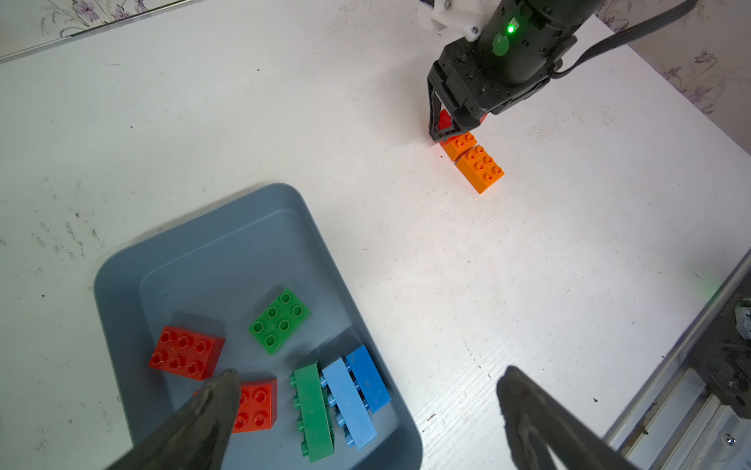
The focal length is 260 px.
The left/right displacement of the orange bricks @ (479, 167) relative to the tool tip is 13.3 cm to the right.
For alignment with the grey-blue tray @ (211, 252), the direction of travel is left.
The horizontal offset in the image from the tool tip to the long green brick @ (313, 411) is 4.7 cm to the left.
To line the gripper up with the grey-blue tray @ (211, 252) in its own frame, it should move 16.7 cm to the left and 5.4 cm down.
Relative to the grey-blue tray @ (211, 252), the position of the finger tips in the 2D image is lower.
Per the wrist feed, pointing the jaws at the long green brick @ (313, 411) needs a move down.
